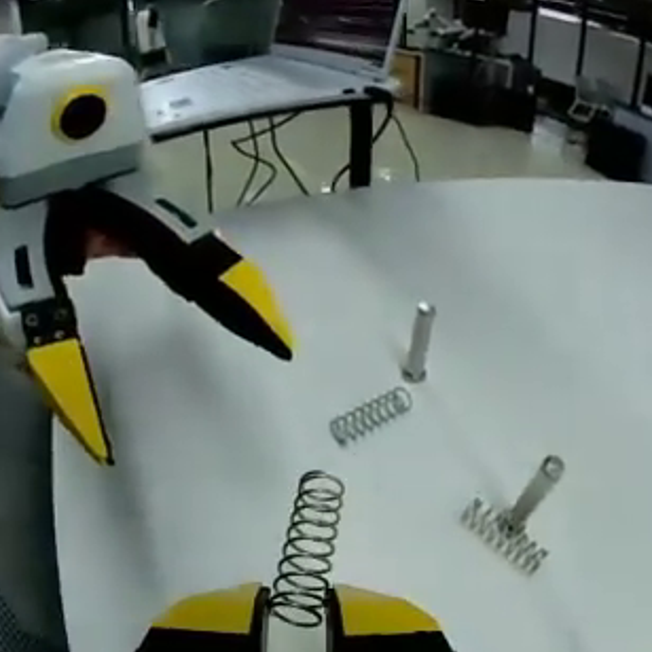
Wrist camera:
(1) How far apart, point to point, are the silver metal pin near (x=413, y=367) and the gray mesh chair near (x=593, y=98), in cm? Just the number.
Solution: 558.3
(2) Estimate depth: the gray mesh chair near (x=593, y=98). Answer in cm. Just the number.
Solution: 330.6
